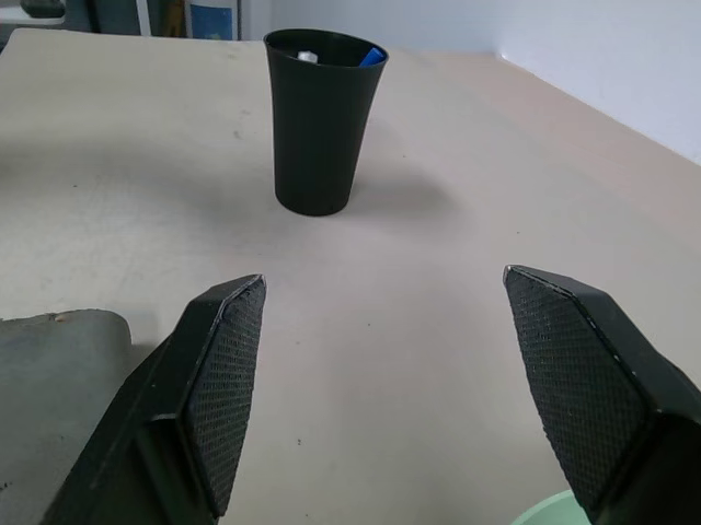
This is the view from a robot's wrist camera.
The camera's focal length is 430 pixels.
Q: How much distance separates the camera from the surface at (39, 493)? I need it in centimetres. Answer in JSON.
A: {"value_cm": 12.1}
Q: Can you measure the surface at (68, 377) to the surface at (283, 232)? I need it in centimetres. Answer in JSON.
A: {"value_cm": 15.7}
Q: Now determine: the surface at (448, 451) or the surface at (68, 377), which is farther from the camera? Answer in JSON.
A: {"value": "surface at (448, 451)"}
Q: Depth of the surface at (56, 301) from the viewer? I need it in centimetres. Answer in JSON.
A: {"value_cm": 22.1}
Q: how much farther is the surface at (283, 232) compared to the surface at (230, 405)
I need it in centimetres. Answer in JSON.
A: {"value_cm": 21.0}
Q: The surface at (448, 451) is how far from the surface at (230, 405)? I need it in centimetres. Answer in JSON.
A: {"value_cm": 13.7}
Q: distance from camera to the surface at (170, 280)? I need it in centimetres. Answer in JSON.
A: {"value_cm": 24.1}
